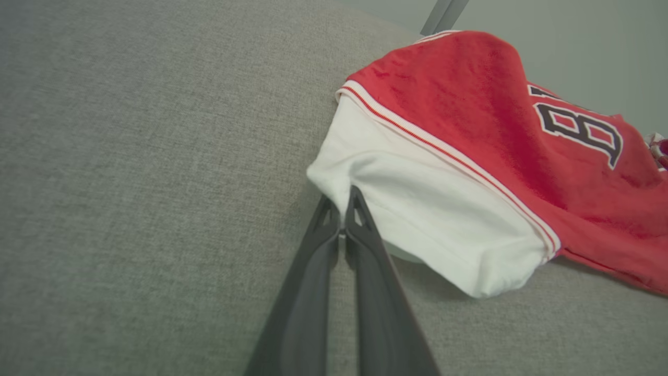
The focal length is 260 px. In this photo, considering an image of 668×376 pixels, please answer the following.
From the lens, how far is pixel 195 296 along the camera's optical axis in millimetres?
90

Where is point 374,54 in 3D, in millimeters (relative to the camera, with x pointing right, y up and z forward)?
(37, 115, 229)

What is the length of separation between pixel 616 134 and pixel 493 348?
6.72 inches

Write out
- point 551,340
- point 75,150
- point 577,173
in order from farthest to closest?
point 577,173, point 551,340, point 75,150

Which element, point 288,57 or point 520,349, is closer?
point 520,349

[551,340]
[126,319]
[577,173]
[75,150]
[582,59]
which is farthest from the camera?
[582,59]

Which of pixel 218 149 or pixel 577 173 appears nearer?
pixel 218 149

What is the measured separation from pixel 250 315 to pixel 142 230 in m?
0.052

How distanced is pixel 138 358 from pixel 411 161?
14.1 cm

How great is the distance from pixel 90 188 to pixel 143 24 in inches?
4.82

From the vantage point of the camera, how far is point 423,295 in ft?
0.384

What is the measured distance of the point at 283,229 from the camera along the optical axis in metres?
0.112

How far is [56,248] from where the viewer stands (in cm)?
8.3

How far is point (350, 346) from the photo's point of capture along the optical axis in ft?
0.319

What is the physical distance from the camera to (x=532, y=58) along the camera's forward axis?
637mm

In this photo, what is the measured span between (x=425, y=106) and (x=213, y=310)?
0.169 meters

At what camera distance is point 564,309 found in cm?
13.5

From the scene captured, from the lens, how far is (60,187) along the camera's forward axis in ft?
0.304

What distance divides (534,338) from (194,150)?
0.190 metres

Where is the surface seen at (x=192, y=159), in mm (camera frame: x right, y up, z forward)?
(-65, 10, 116)

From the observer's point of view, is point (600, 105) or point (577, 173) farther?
point (600, 105)

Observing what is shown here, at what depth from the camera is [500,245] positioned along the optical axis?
13.7 centimetres

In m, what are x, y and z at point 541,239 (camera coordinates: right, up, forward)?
(0.122, -0.035, 0.145)
